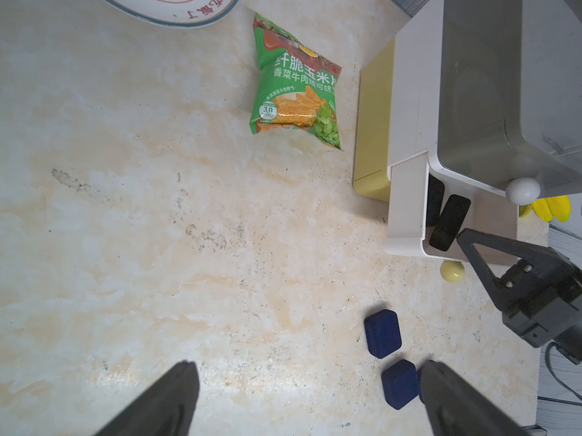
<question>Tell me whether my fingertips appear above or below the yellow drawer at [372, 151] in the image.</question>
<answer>The fingertips appear below the yellow drawer at [372, 151] in the image.</answer>
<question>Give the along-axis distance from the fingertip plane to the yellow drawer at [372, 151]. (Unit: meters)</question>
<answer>Still 0.292 m.</answer>
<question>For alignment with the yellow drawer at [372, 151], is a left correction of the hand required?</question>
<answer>no</answer>
